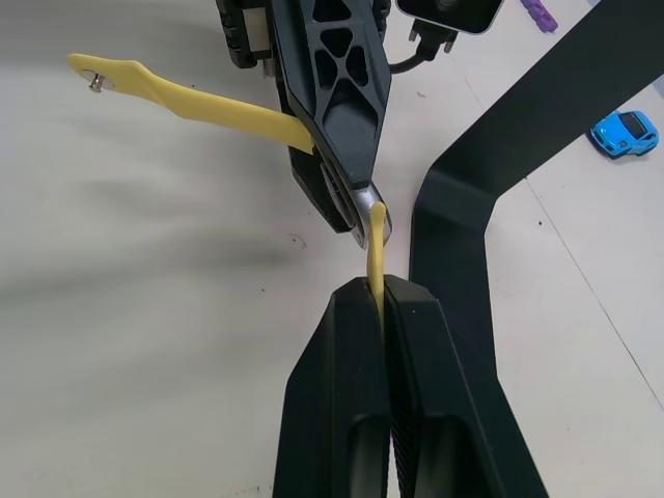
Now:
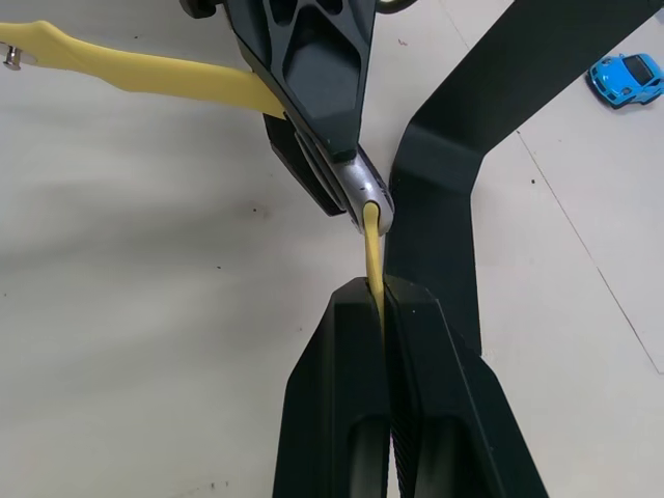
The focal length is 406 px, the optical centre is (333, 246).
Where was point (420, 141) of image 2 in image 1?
[440, 184]
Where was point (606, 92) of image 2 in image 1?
[604, 144]
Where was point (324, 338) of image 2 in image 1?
on the gripper
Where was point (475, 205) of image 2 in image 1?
[489, 242]
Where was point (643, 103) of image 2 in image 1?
[638, 154]
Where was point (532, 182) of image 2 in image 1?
[539, 223]
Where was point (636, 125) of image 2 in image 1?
[633, 174]
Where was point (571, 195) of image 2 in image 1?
[574, 236]
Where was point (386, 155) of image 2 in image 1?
[409, 196]
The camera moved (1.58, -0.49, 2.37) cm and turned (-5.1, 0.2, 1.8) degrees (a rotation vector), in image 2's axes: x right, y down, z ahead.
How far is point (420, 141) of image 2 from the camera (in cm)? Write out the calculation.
Match in image 1: (440, 184)
Lens distortion: small
With the camera's turn undone = (440, 184) rotated by (5.1, -0.2, -1.8) degrees = (438, 143)
Parallax in x = 438 − 420 = 18 px
Pixels from centre = 438 − 333 = 105 px
Depth = (focal length × move right − pixels from centre × move ahead) / parallax = (406 × 1.58 − 105 × 2.37) / 18 = (641.48 − 248.85) / 18 = 392.63 / 18 = 21.8 cm
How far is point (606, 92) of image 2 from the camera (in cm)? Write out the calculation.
Match in image 1: (604, 144)
Lens distortion: small
With the camera's turn undone = (604, 144) rotated by (5.1, -0.2, -1.8) degrees = (605, 96)
Parallax in y = 96 − 92 = 4 px, too small to triangulate
Estimated depth ≈ 35.9 cm
